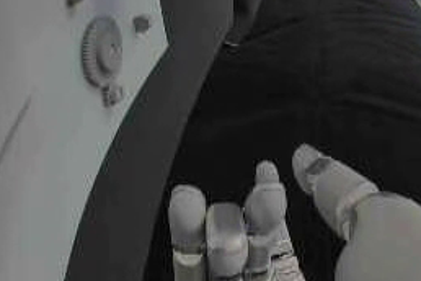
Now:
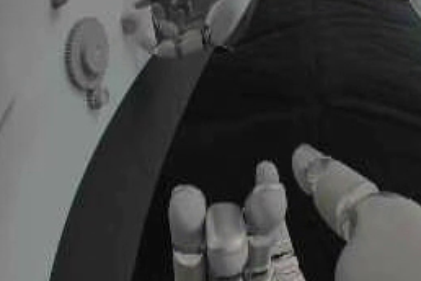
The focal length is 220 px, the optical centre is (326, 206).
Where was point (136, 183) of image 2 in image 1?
[148, 179]
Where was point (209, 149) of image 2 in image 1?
[216, 145]
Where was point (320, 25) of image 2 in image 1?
[324, 21]
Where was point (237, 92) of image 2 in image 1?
[243, 88]
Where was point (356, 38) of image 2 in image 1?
[360, 33]
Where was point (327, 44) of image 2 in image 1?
[331, 40]
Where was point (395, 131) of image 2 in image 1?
[400, 126]
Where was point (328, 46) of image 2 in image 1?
[333, 42]
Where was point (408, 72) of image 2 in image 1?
[412, 67]
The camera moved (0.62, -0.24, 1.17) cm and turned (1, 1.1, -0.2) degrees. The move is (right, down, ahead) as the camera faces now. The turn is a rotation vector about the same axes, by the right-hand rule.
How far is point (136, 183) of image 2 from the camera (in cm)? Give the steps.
Same point in image 1: (148, 179)
Lens distortion: too large to triangulate
Estimated depth ≈ 26.5 cm
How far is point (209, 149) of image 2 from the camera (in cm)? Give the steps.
Same point in image 1: (216, 145)
Lens distortion: too large to triangulate
Estimated depth ≈ 71.4 cm
